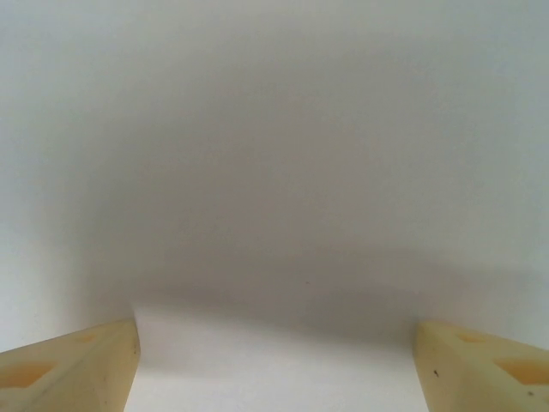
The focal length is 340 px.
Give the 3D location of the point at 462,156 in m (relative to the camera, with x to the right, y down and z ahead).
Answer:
(0.046, -0.013, 0.081)

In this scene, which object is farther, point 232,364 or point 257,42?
point 232,364

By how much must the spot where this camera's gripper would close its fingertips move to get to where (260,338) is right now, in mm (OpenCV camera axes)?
(-5, 1, 0)

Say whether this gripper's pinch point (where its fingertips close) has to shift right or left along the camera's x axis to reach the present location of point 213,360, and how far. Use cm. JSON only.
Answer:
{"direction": "left", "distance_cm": 1.8}

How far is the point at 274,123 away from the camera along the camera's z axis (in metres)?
0.078

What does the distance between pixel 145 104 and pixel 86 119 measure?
0.014m

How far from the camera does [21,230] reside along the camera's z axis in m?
0.085

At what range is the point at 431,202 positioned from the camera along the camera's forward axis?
0.276ft

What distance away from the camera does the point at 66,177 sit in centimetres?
8.1

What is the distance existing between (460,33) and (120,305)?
107 mm

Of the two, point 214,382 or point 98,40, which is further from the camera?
point 214,382

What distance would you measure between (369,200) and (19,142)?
8.5cm

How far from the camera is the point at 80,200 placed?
0.271 feet

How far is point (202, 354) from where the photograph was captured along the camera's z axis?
9.5cm

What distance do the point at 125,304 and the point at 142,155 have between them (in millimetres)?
41

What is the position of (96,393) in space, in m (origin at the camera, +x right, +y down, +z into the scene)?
(-0.039, 0.040, 0.073)

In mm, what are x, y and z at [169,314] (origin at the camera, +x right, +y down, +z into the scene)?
(-29, 28, 91)

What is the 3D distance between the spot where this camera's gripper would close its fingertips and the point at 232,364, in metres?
0.016

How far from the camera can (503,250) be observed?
0.088m

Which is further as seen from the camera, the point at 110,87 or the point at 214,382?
the point at 214,382

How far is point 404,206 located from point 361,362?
47mm

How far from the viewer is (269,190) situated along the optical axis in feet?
0.271

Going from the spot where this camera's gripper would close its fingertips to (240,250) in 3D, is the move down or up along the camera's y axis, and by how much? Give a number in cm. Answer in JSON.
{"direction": "up", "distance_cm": 2.5}

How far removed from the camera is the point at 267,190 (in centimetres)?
8.3

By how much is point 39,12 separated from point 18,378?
7.7 cm
